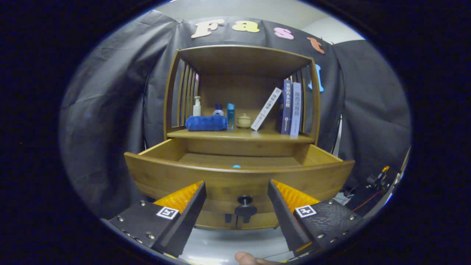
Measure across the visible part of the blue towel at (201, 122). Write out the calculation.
Physical size ≈ 17.1 cm
Endpoints: (185, 123), (227, 122)
Apparent size = √((227 - 185)² + (123 - 122)²) = 42 px
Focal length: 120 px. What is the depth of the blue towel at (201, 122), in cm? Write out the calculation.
Depth = focal length × physical size / apparent size = 120 × 17.1 / 42 = 48.9 cm
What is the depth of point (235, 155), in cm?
52.4
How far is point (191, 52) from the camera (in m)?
0.345
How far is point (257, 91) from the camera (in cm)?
68.4
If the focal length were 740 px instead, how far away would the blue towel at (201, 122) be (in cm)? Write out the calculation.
Depth = focal length × physical size / apparent size = 740 × 17.1 / 42 = 301.3 cm
